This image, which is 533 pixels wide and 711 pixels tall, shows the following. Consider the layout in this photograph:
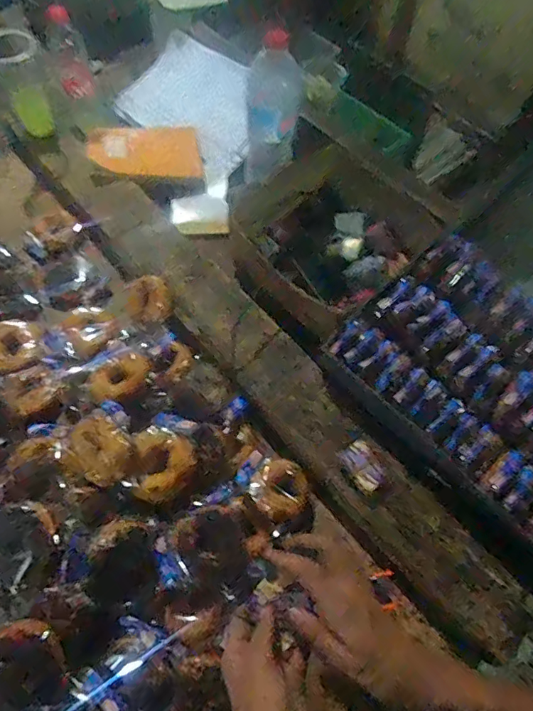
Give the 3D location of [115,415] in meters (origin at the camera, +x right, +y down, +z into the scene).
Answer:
(-0.187, 0.074, 0.575)

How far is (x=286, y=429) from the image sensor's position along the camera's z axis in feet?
2.119

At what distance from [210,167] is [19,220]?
0.371 m

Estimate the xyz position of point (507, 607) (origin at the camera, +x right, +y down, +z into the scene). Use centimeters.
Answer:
(28.0, 29.3, 54.0)

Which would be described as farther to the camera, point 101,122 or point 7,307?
point 101,122

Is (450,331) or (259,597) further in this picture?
(450,331)

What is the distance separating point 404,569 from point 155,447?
1.139ft

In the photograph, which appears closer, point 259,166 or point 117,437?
point 117,437

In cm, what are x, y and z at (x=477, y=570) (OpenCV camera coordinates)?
(25.4, 25.8, 55.8)

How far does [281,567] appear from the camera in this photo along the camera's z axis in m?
0.462

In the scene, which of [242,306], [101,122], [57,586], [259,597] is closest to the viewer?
[259,597]

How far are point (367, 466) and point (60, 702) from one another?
0.426 m

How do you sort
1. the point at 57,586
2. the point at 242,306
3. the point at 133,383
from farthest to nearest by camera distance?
the point at 242,306 → the point at 133,383 → the point at 57,586

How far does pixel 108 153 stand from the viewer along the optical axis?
863 mm

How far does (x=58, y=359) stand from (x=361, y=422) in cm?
45.6

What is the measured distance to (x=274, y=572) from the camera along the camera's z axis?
0.465 m

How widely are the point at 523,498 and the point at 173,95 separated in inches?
38.45

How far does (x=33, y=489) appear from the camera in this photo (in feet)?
1.854

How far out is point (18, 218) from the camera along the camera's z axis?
838 mm

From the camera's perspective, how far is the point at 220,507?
0.578 meters

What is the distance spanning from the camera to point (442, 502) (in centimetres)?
58.3

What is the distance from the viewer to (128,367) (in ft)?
2.063

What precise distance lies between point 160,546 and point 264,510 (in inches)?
5.24
